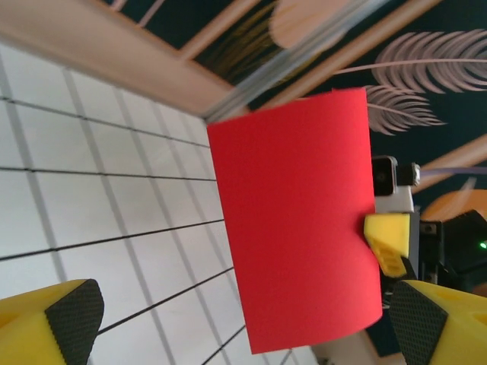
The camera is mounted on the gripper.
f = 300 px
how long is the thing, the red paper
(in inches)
Somewhere around 7.3 inches.
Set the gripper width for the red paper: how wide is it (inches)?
4.8 inches, roughly.
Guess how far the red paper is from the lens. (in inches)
I'd estimate 9.5 inches.
